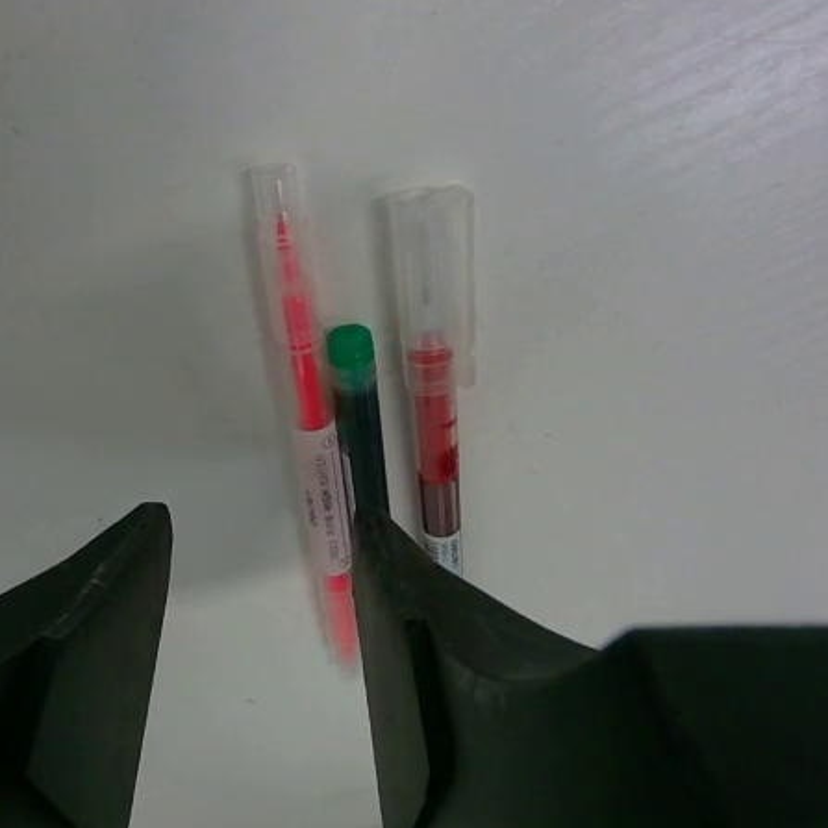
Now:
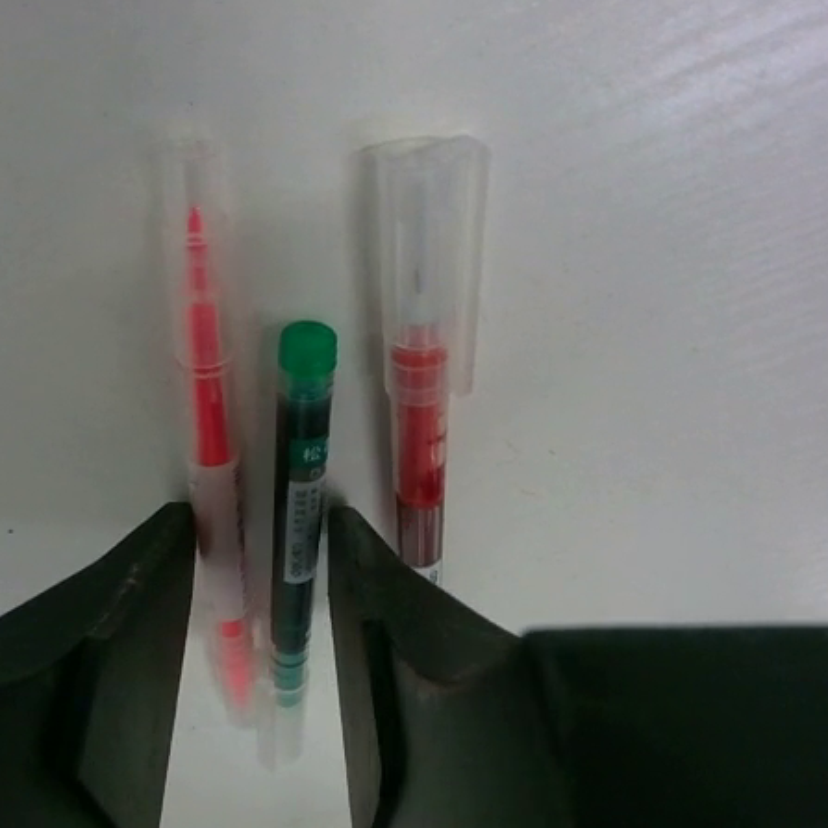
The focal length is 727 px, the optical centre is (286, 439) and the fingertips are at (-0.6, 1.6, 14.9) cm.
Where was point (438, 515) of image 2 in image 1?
[454, 490]
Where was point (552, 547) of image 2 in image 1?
[556, 517]
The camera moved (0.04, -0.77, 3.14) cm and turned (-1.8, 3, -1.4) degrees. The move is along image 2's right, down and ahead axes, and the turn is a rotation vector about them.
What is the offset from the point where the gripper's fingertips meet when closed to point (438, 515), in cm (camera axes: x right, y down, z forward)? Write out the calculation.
Same point in image 1: (454, 490)
Lens distortion: small
Without the rotation = (454, 490) rotated by (1.8, -3, 1.4) degrees = (413, 470)
Shift in y = 470 − 515 = -45 px
Pixels from centre = 470 − 439 = 31 px
Depth = (focal length × move down − pixels from centre × move ahead) ÷ shift = (727 × (-0.77) − 31 × 3.14) ÷ (-45) = (-559.79 − 97.34) ÷ (-45) = -657.13 ÷ (-45) = 14.6 cm
Right of the camera = (x − centre x) × depth ÷ focal length = (438 − 286) × 14.6 ÷ 727 = 3.1 cm
Down from the camera = (y − centre y) × depth ÷ focal length = (515 − 439) × 14.6 ÷ 727 = 1.5 cm
Offset = (right, down, depth) − fingertips = (3.1, 1.5, 14.6) − (-0.6, 1.6, 14.9) = (3.7, -0.1, -0.3) cm
Is that point where the fingertips would close? maybe
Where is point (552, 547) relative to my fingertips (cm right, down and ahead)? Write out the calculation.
Same point in image 1: (556, 517)
Lens distortion: small
Without the rotation = (556, 517) rotated by (1.8, -3, 1.4) degrees = (511, 499)
Shift in y = 499 − 547 = -48 px
Pixels from centre = 499 − 439 = 60 px
Depth = (focal length × move down − pixels from centre × move ahead) ÷ shift = (727 × (-0.77) − 60 × 3.14) ÷ (-48) = (-559.79 − 188.4) ÷ (-48) = -748.19 ÷ (-48) = 15.6 cm
Right of the camera = (x − centre x) × depth ÷ focal length = (552 − 286) × 15.6 ÷ 727 = 5.7 cm
Down from the camera = (y − centre y) × depth ÷ focal length = (547 − 439) × 15.6 ÷ 727 = 2.3 cm
Offset = (right, down, depth) − fingertips = (5.7, 2.3, 15.6) − (-0.6, 1.6, 14.9) = (6.3, 0.7, 0.7) cm
Is that point where the fingertips would close? no
